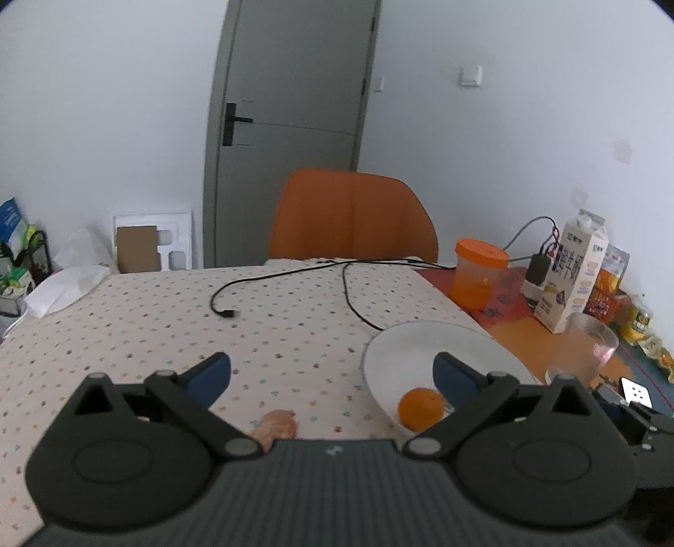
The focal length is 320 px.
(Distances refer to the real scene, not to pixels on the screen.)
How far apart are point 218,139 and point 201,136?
0.309 feet

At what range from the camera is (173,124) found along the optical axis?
4.233 ft

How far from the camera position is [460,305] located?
1.710ft

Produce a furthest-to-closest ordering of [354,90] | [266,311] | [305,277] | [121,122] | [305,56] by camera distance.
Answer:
[354,90], [305,56], [121,122], [305,277], [266,311]

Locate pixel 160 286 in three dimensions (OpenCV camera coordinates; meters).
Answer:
(-0.272, 0.009, 0.439)

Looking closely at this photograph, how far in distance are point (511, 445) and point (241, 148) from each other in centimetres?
168.8

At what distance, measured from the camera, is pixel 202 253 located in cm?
163.9

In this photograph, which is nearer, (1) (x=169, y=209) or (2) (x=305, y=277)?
(2) (x=305, y=277)

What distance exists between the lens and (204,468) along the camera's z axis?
0.049m

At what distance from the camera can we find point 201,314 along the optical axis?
39.4 centimetres

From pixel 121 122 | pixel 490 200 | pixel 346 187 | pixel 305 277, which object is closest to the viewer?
pixel 305 277

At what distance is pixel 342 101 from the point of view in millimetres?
1576

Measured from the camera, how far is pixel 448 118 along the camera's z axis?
107.8 centimetres

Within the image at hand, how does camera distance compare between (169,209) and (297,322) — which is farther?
(169,209)

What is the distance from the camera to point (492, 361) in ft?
1.116

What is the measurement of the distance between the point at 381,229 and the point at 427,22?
1.135m

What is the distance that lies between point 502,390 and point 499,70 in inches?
46.26

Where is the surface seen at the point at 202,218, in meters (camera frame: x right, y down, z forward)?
(-0.703, -0.335, 1.558)

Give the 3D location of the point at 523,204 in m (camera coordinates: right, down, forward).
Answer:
(0.599, -0.240, 0.838)

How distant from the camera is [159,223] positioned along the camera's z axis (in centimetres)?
145.2

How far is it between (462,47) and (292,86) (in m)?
0.908

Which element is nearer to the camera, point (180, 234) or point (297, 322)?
point (297, 322)

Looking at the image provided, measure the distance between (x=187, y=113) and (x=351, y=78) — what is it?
93.2 cm
